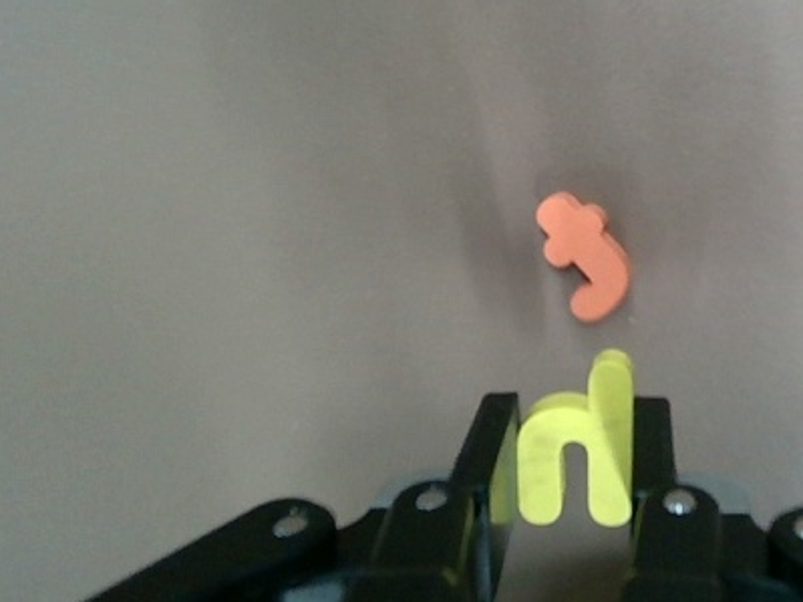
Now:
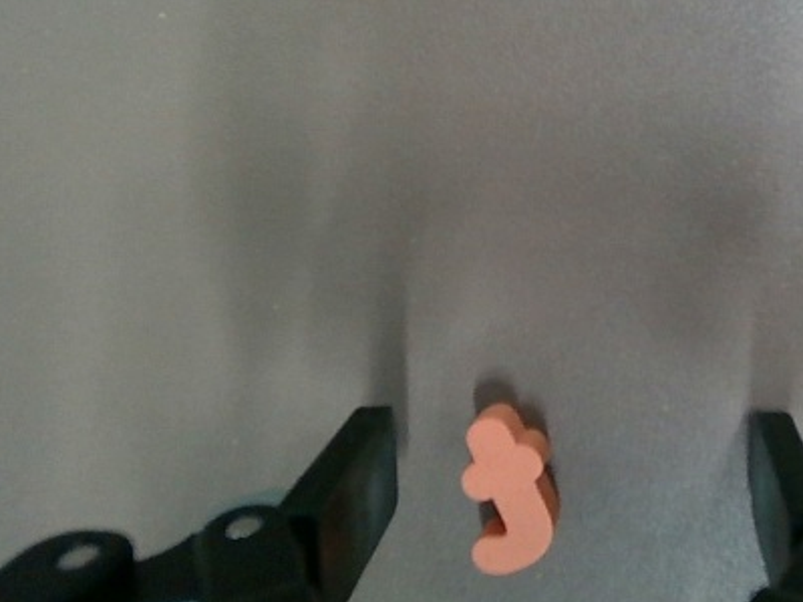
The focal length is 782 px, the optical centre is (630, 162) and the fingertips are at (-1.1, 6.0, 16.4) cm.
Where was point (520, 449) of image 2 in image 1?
[583, 219]
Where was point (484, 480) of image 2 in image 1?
[561, 248]
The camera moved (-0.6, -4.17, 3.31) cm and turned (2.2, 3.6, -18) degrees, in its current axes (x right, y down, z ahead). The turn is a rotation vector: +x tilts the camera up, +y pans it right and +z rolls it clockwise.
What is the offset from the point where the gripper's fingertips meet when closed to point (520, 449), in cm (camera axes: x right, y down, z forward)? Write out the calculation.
Match in image 1: (583, 219)
Lens distortion: small
Corrected for the turn = (583, 219) rotated by (-2.2, -3.6, 18) degrees = (514, 224)
Shift in y = 224 − 449 = -225 px
Pixels from centre = 224 − 162 = 62 px
Depth = (focal length × move down − pixels from centre × move ahead) ÷ shift = (782 × (-4.17) − 62 × 3.31) ÷ (-225) = (-3260.94 − 205.22) ÷ (-225) = -3466.16 ÷ (-225) = 15.4 cm
Right of the camera = (x − centre x) × depth ÷ focal length = (520 − 630) × 15.4 ÷ 782 = -2.2 cm
Down from the camera = (y − centre y) × depth ÷ focal length = (449 − 162) × 15.4 ÷ 782 = 5.7 cm
Offset = (right, down, depth) − fingertips = (-2.2, 5.7, 15.4) − (-1.1, 6.0, 16.4) = (-1.1, -0.3, -1.0) cm
Would the fingertips close on that exact spot? yes
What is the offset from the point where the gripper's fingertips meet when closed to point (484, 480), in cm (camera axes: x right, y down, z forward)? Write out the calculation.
Match in image 1: (561, 248)
Lens distortion: small
Corrected for the turn = (561, 248) rotated by (-2.2, -3.6, 18) degrees = (483, 245)
Shift in y = 245 − 480 = -235 px
Pixels from centre = 245 − 162 = 83 px
Depth = (focal length × move down − pixels from centre × move ahead) ÷ shift = (782 × (-4.17) − 83 × 3.31) ÷ (-235) = (-3260.94 − 274.73) ÷ (-235) = -3535.67 ÷ (-235) = 15.0 cm
Right of the camera = (x − centre x) × depth ÷ focal length = (484 − 630) × 15.0 ÷ 782 = -2.8 cm
Down from the camera = (y − centre y) × depth ÷ focal length = (480 − 162) × 15.0 ÷ 782 = 6.1 cm
Offset = (right, down, depth) − fingertips = (-2.8, 6.1, 15.0) − (-1.1, 6.0, 16.4) = (-1.7, 0.1, -1.4) cm
Would the fingertips close on that exact spot? yes
